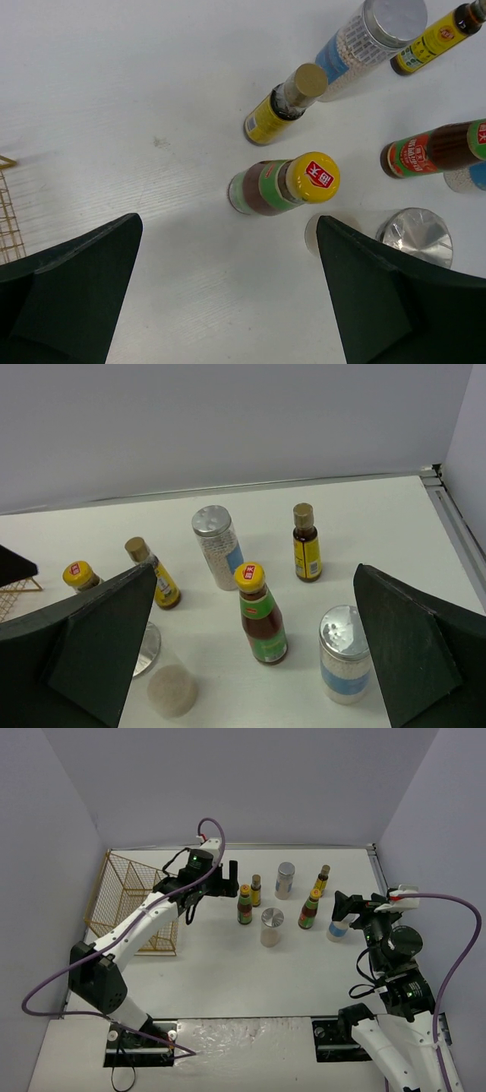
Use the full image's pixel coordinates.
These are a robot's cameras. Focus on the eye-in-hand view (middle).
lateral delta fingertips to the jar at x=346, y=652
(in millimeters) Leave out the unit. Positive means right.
+93
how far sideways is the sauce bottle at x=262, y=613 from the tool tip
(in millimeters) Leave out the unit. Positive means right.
+11
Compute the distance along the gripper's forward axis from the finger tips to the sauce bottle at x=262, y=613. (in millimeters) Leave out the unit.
92
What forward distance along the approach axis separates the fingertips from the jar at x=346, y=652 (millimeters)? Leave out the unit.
39
